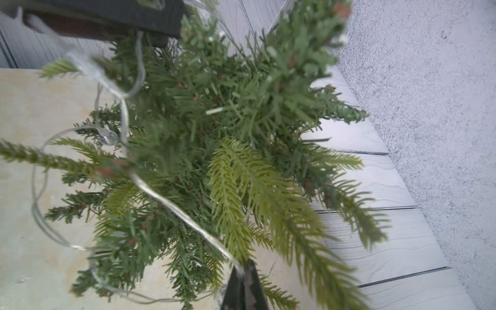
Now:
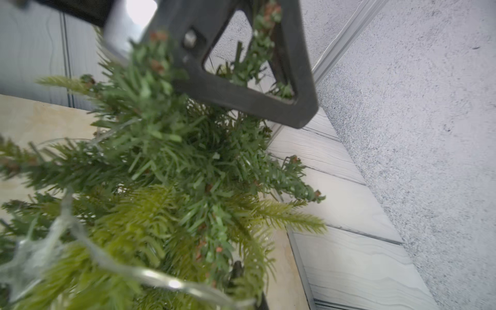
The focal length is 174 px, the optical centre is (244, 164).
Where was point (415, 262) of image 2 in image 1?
[397, 166]
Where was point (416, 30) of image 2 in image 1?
out of view
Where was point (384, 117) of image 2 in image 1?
[382, 30]
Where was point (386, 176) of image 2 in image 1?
[379, 95]
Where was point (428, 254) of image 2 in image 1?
[408, 158]
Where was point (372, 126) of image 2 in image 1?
[369, 42]
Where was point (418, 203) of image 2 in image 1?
[406, 116]
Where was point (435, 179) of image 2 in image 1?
[424, 91]
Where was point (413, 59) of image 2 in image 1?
out of view
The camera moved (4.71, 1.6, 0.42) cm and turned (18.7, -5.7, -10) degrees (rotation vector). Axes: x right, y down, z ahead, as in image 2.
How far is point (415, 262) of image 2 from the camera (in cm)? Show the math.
Same point in image 1: (397, 166)
Lens distortion: small, but non-square pixels can throw off triangulation
Estimated depth ≈ 32.1 cm
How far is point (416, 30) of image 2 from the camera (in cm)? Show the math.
Same point in image 1: out of view, so can't triangulate
Estimated depth ≈ 33.8 cm
